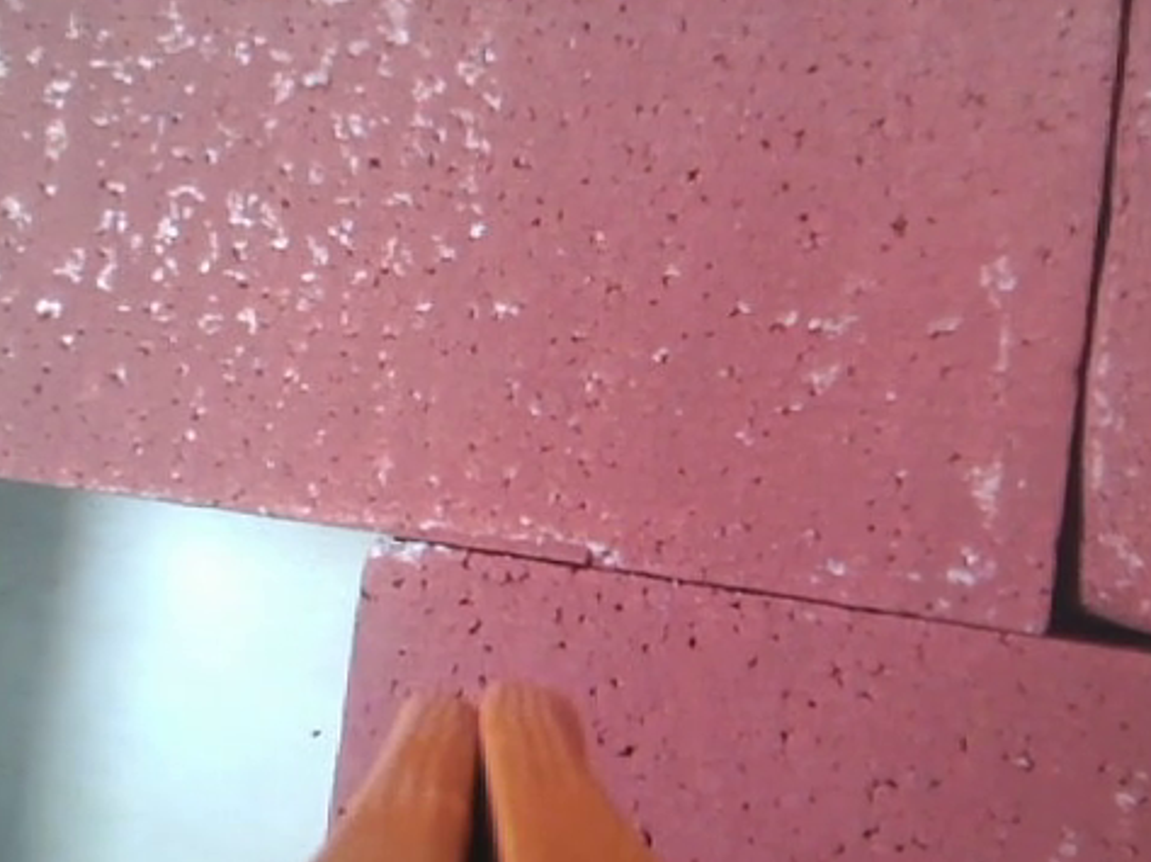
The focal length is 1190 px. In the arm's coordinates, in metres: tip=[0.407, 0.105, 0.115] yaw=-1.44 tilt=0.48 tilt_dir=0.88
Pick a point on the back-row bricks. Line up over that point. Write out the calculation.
Back-row bricks: pixel (542, 392)
Where the gripper would land: (640, 654)
Offset right in the image ≈ -0.018 m
Offset up in the image ≈ 0.044 m
Image right, in the arm's axes = (cos(yaw), sin(yaw)) = (cos(-1.44), sin(-1.44)) = (0.130, -0.991)
Image up, in the arm's axes = (-sin(yaw), cos(yaw)) = (0.991, 0.130)
Move = offset right * image right + offset up * image up = -0.018 * (0.130, -0.991) + 0.044 * (0.991, 0.130) = (0.041, 0.024) m
Goal = tip + move = (0.407, 0.105) + (0.041, 0.024) = (0.448, 0.129) m
Distance to move = sqrt(0.041^2 + 0.024^2) = 0.048 m
Lined up already (within 0.02 m)? 0.048 >= 0.02, so no
